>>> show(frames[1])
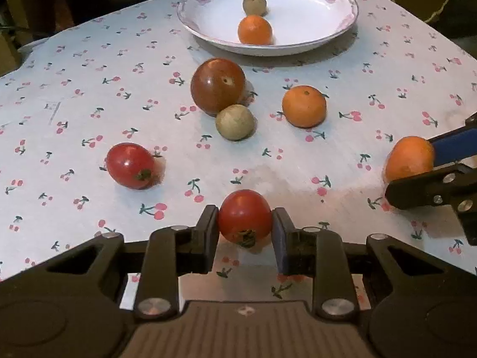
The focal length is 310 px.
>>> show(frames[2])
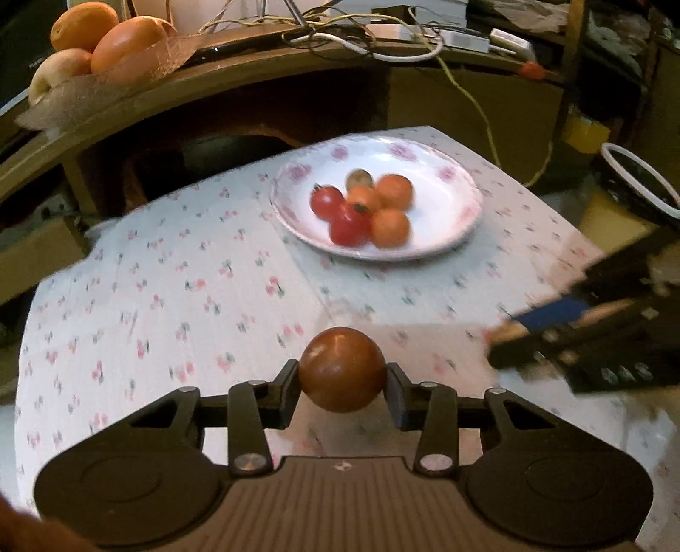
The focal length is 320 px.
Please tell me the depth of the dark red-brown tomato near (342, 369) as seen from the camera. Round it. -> About 5 inches.
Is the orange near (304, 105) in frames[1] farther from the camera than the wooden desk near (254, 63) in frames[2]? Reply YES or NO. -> NO.
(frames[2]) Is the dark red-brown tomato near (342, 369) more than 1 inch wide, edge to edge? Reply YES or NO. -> YES.
